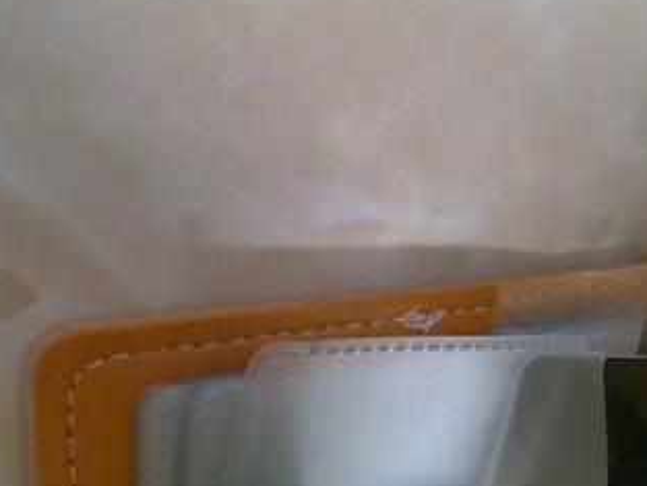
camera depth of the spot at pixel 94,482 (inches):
3.3
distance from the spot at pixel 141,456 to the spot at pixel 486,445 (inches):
1.8
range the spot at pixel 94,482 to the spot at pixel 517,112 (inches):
2.7
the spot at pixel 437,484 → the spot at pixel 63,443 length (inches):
1.9
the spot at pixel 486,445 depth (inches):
4.2
